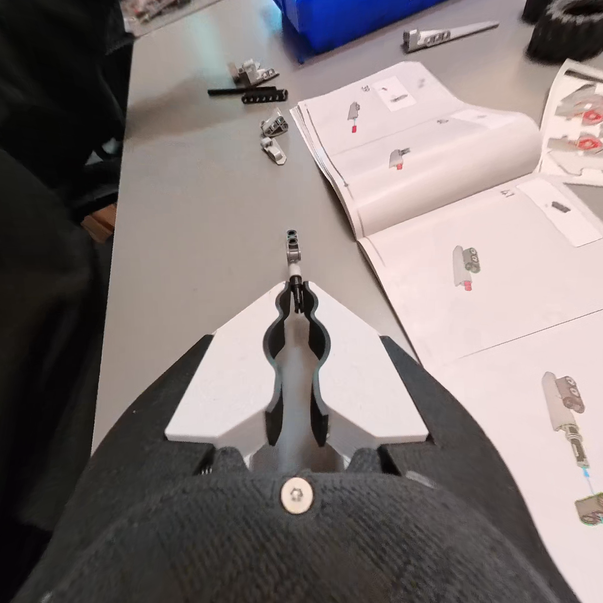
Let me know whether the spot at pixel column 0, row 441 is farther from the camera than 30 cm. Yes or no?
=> No
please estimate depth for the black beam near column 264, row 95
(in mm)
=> About 299 mm.
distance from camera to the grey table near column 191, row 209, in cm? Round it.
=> Looks like 25 cm.
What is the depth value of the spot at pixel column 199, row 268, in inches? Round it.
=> Its depth is about 8 in.
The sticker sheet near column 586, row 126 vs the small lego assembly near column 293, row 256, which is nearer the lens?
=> The nearer one is the small lego assembly.
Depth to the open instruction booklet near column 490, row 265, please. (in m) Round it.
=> Roughly 0.16 m.
